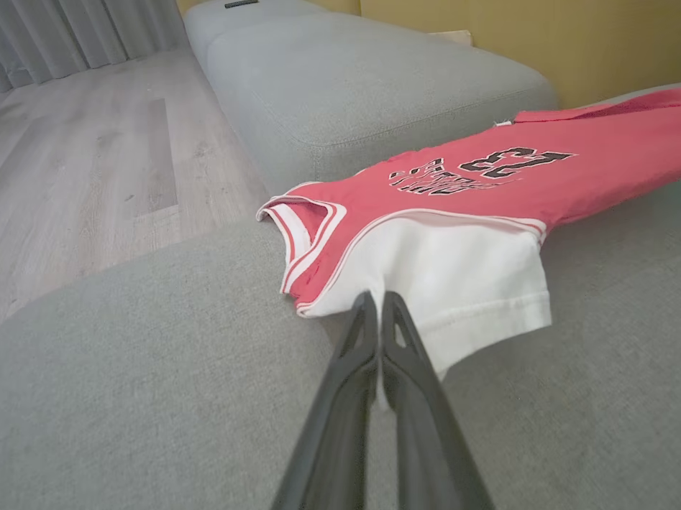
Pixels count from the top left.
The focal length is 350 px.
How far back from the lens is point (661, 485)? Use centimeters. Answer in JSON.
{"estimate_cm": 14}
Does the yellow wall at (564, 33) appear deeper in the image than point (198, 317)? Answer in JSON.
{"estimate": true}
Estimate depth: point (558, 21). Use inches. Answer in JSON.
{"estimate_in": 26}
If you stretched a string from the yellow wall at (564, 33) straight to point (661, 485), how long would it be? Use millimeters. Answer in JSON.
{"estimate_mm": 813}
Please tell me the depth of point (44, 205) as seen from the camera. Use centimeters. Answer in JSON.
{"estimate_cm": 127}
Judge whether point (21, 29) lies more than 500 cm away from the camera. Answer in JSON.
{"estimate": false}
